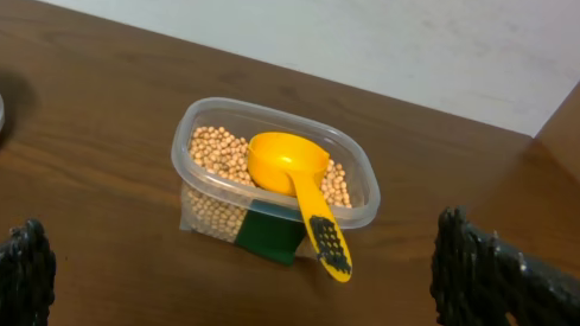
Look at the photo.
<question>left or right of the jaws: the yellow measuring spoon</question>
<answer>Right</answer>
